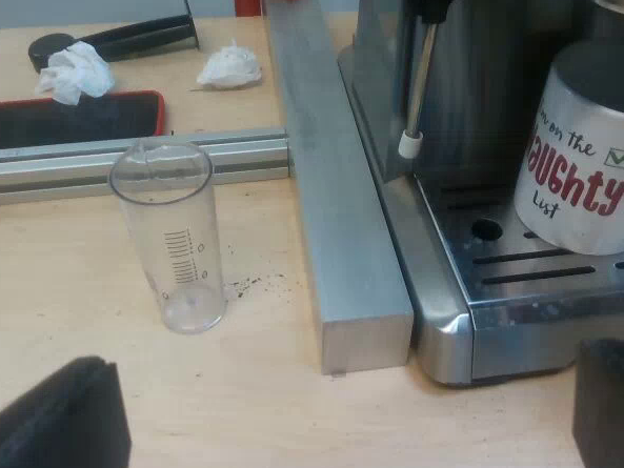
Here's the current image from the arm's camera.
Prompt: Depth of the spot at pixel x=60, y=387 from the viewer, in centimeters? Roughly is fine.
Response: I'd estimate 10 centimeters.

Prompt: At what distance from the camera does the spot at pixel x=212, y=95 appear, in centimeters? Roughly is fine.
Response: Looks like 57 centimeters.

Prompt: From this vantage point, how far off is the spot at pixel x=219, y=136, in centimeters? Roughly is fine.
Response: Its depth is about 49 centimeters.

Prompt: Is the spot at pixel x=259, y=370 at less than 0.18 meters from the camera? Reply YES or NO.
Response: NO

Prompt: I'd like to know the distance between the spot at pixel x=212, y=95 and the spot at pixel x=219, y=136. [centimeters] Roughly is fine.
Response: 10 centimeters

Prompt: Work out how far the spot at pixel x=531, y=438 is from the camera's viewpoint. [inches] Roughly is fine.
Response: It's roughly 13 inches from the lens.

